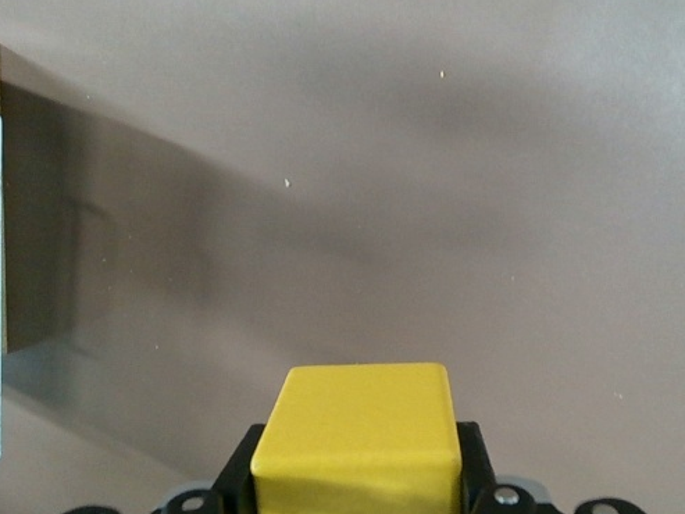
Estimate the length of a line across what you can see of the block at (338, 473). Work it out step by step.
Physical span ≈ 4.9 cm
Endpoints: (253, 473), (459, 473)
Span in pixels = 459 − 253 = 206 px
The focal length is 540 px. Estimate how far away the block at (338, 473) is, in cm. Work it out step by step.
Depth = focal length × physical span / span in pixels = 540 × 4.9 / 206 = 12.8 cm
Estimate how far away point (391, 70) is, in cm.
38.2
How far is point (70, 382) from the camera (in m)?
0.60
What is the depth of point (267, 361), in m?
0.49
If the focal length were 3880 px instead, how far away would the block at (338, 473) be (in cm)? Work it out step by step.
Depth = focal length × physical span / span in pixels = 3880 × 4.9 / 206 = 92.3 cm
